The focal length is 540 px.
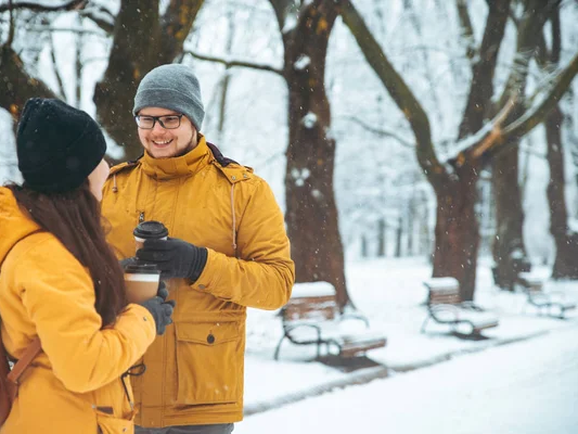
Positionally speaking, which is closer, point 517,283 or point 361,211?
point 517,283

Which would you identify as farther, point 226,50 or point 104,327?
point 226,50

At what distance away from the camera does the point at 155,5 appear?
5.51m

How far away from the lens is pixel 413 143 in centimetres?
1107

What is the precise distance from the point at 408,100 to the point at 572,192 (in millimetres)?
24677

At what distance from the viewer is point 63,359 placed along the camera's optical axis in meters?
1.41

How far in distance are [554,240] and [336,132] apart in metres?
8.21

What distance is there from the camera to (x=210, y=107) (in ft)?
53.3

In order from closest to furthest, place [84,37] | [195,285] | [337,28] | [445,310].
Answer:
[195,285] < [445,310] < [84,37] < [337,28]

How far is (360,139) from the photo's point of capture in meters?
21.6

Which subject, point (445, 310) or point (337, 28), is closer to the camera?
point (445, 310)

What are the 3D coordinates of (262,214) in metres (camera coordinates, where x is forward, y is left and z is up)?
(2.18, 0.11, 0.01)

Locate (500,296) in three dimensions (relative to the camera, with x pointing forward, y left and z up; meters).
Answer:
(14.39, -5.58, -2.10)

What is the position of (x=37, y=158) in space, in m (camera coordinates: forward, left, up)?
(1.54, 0.72, 0.17)

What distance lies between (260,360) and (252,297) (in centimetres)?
497

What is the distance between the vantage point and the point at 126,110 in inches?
214

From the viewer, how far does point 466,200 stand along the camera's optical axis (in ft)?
35.1

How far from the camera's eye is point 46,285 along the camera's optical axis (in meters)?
1.39

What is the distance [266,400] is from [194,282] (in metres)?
3.60

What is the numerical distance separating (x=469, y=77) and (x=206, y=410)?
15.0 metres

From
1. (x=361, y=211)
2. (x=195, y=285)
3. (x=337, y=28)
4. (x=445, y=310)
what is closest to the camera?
(x=195, y=285)

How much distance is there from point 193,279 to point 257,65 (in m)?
7.35

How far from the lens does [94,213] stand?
1.66 meters
